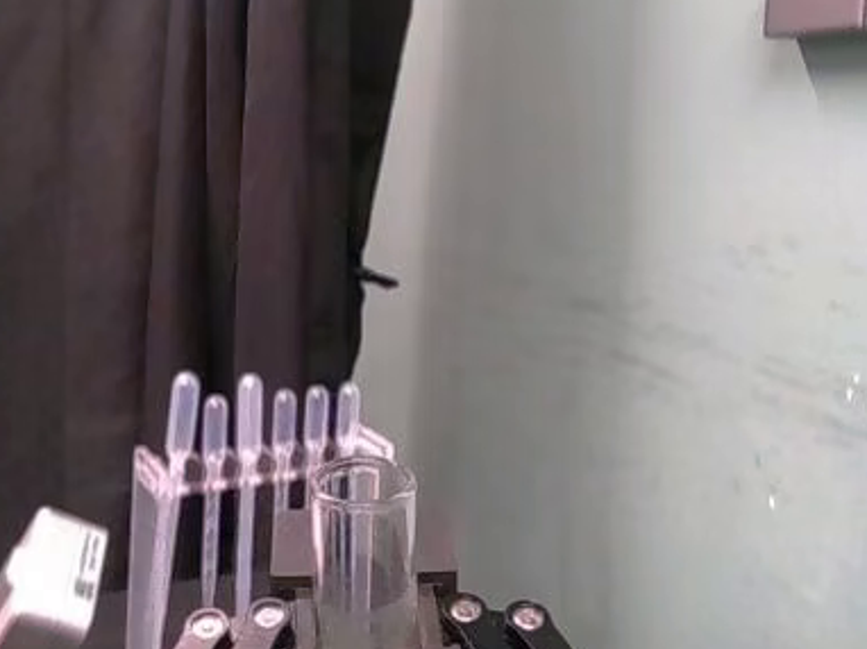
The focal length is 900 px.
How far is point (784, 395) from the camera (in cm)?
78.7
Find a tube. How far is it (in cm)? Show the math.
Location: (366, 588)
Edges: (317, 589), (417, 586)
Apparent size = √((417 - 317)² + (589 - 586)²) = 100 px
Physical size ≈ 1.6 cm
Distance from the camera = focal length × physical size / apparent size = 900 × 1.6 / 100 = 14.4 cm
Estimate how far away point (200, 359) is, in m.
1.05
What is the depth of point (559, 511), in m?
1.07
